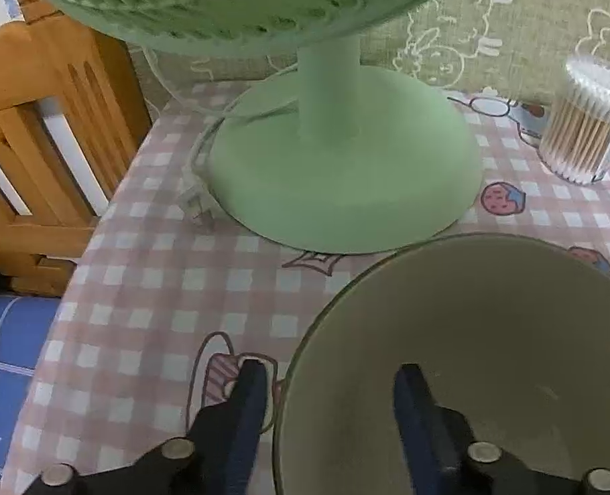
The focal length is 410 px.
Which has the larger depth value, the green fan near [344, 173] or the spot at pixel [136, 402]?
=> The green fan near [344, 173] lies farther out.
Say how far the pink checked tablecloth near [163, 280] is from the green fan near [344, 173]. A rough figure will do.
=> 11 centimeters
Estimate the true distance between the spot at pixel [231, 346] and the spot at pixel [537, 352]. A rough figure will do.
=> That's roughly 13 centimeters.
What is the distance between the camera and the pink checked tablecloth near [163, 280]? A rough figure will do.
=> Maybe 21 centimeters.
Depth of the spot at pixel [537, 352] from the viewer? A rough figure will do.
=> Approximately 13 centimeters.
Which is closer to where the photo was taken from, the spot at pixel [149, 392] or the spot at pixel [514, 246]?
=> The spot at pixel [514, 246] is in front.
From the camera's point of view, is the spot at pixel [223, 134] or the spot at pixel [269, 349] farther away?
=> The spot at pixel [223, 134] is more distant.
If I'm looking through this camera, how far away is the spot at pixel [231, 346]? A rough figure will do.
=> About 18 centimeters.
